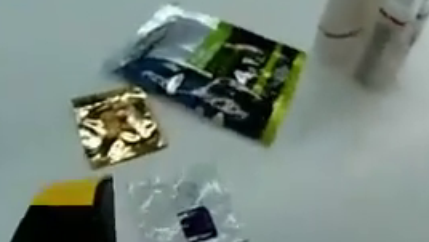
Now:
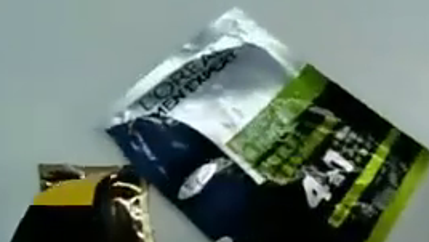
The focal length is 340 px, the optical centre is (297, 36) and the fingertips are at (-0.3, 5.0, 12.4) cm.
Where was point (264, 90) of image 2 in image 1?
[198, 38]
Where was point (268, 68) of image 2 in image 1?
[197, 28]
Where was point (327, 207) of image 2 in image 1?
[251, 83]
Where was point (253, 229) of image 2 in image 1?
[213, 100]
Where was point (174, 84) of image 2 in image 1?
[146, 42]
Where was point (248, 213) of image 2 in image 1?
[209, 93]
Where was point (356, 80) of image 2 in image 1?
[249, 26]
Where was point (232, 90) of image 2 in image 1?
[180, 41]
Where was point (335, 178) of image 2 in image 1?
[251, 70]
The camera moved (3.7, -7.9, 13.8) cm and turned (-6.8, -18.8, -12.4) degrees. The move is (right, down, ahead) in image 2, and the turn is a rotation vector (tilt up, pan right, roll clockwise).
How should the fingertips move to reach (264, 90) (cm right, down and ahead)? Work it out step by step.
Same point in image 1: (198, 38)
Lens distortion: small
With the camera's turn undone = (198, 38) rotated by (6.8, 18.8, 12.4) degrees = (317, -11)
Disparity in y = -11 − 90 = -101 px
Pixels from centre = -11 − 36 = -47 px
Depth = (focal length × move down − pixels from centre × move ahead) / disparity = (340 × (-7.9) − (-47) × 13.8) / (-101) = (-2686 − (-648.6)) / (-101) = -2037.4 / (-101) = 20.2 cm
Right of the camera = (x − centre x) × depth / focal length = (264 − 297) × 20.2 / 340 = -2.0 cm
Down from the camera = (y − centre y) × depth / focal length = (90 − 36) × 20.2 / 340 = 3.2 cm
Offset = (right, down, depth) − fingertips = (-2.0, 3.2, 20.2) − (-0.3, 5.0, 12.4) = (-1.7, -1.8, 7.8) cm
Is that point where the fingertips would close? no
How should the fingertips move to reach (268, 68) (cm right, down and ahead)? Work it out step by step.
Same point in image 1: (197, 28)
Lens distortion: small
With the camera's turn undone = (197, 28) rotated by (6.8, 18.8, 12.4) degrees = (318, -21)
Disparity in y = -21 − 68 = -89 px
Pixels from centre = -21 − 36 = -57 px
Depth = (focal length × move down − pixels from centre × move ahead) / disparity = (340 × (-7.9) − (-57) × 13.8) / (-89) = (-2686 − (-786.6)) / (-89) = -1899.4 / (-89) = 21.3 cm
Right of the camera = (x − centre x) × depth / focal length = (268 − 297) × 21.3 / 340 = -1.8 cm
Down from the camera = (y − centre y) × depth / focal length = (68 − 36) × 21.3 / 340 = 2.0 cm
Offset = (right, down, depth) − fingertips = (-1.8, 2.0, 21.3) − (-0.3, 5.0, 12.4) = (-1.5, -3.0, 8.9) cm
Is that point where the fingertips would close? no
